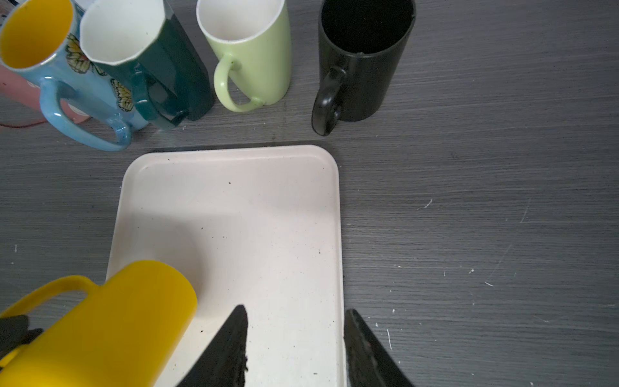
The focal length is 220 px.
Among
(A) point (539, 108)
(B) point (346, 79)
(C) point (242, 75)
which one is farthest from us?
(A) point (539, 108)

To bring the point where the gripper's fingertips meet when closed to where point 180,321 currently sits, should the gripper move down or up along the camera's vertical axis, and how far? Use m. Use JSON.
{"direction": "down", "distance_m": 0.054}

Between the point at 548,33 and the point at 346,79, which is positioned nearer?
the point at 346,79

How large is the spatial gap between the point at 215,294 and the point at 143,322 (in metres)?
0.084

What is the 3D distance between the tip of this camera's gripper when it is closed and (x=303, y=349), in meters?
0.159

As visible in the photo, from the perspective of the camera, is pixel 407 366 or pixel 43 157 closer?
pixel 407 366

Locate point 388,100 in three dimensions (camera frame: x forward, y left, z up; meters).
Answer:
(0.267, -0.114, 0.110)

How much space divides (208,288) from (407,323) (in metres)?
0.214

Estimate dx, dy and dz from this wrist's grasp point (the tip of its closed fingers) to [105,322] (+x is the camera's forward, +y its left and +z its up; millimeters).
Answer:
(57, 132, -33)

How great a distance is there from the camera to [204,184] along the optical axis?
272mm

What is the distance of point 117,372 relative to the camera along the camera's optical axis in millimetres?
138

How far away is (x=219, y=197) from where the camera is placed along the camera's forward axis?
266 mm

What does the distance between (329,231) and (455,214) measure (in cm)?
13.5

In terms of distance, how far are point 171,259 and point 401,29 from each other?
0.330 meters

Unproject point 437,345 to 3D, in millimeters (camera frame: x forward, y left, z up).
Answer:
(209, -137, -136)

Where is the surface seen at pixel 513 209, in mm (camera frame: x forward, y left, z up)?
(224, -226, -14)

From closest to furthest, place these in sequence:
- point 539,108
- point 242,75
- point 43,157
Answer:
point 242,75 → point 539,108 → point 43,157

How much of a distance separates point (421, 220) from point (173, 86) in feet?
0.962

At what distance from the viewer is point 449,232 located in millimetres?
227

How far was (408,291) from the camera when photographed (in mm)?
221

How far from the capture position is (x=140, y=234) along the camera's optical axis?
270 mm

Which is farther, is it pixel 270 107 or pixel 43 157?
pixel 43 157

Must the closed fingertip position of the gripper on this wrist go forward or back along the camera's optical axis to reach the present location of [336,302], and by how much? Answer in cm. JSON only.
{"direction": "forward", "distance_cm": 13.1}

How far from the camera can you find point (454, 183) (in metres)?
0.237

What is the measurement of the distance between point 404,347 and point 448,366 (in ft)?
0.133

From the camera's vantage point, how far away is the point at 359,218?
242 millimetres

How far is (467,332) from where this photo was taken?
0.681 ft
